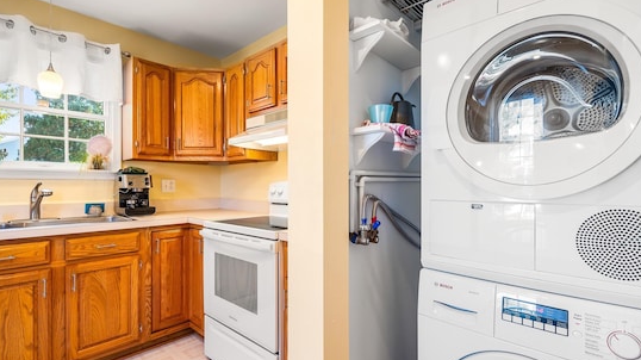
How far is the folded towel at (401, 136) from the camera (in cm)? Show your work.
Endpoints: (362, 125), (420, 138)
Actual span ≈ 20.0 cm
Apparent span = √((420 − 362)² + (138 − 125)²) = 59 px
Focal length ≈ 310 px
Distance = focal length × actual span / apparent span = 310 × 20.0 / 59 = 105.1 cm
